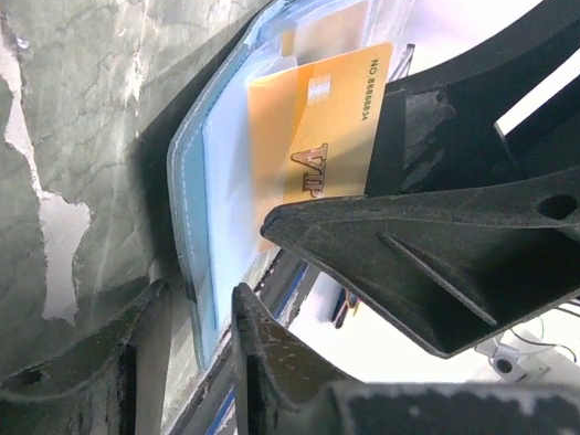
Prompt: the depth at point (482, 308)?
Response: Roughly 16.4 centimetres from the viewpoint.

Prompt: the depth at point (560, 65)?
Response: Roughly 18.5 centimetres from the viewpoint.

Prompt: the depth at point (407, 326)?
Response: Roughly 17.2 centimetres from the viewpoint.

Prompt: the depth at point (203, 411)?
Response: Roughly 24.7 centimetres from the viewpoint.

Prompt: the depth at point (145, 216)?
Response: Roughly 13.4 centimetres from the viewpoint.

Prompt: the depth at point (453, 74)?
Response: Roughly 18.9 centimetres from the viewpoint.

